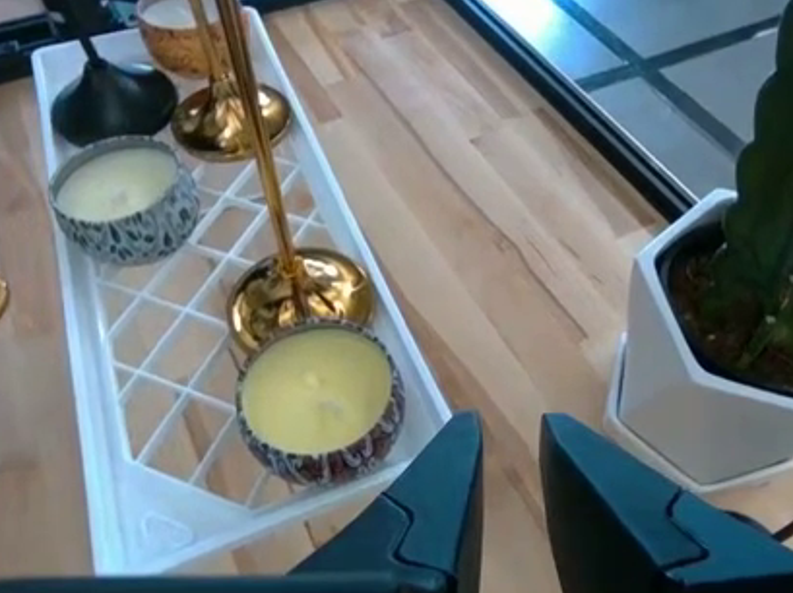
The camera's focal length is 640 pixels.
If you cut the photo in half but wanted to keep the patterned bowl @ (142, 235), which half would you keep, left or right? -> left
Pushing it away from the image centre, which direction does the patterned bowl @ (142, 235) go: left or right? -> left
